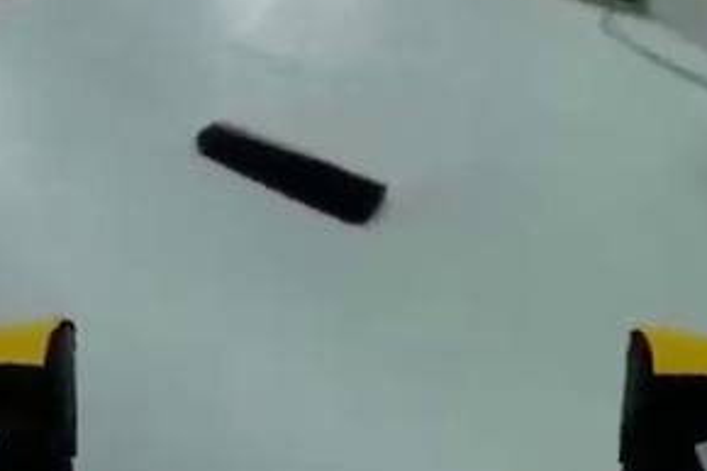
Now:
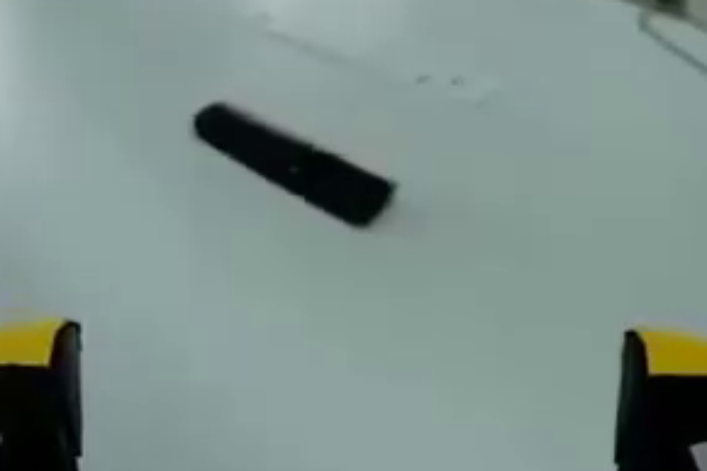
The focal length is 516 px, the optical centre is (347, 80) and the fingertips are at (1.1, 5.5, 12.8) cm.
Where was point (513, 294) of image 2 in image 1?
[502, 278]
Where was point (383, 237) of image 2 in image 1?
[378, 235]
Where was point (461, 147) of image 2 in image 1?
[443, 149]
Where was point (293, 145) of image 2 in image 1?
[290, 156]
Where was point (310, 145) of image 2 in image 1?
[306, 155]
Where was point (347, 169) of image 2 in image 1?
[341, 175]
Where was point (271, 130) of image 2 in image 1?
[269, 144]
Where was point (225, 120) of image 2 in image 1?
[224, 138]
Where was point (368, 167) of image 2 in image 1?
[359, 172]
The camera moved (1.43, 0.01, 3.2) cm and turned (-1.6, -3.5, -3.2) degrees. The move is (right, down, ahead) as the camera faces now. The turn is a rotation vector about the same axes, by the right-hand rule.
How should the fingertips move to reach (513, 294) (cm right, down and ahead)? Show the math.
Match in image 1: (502, 278)
Lens distortion: too large to triangulate
Depth ≈ 26.1 cm
Right of the camera ≈ 9.3 cm
Down from the camera ≈ 11.9 cm
Offset = (right, down, depth) - fingertips = (9.3, 11.9, 26.1) - (1.1, 5.5, 12.8) = (8.2, 6.4, 13.3) cm
Would the fingertips close on that exact spot? no
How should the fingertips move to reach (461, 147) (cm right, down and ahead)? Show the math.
Match in image 1: (443, 149)
Lens distortion: too large to triangulate
Depth ≈ 38.5 cm
Right of the camera ≈ 8.7 cm
Down from the camera ≈ 5.1 cm
Offset = (right, down, depth) - fingertips = (8.7, 5.1, 38.5) - (1.1, 5.5, 12.8) = (7.6, -0.4, 25.7) cm
Would the fingertips close on that exact spot? no
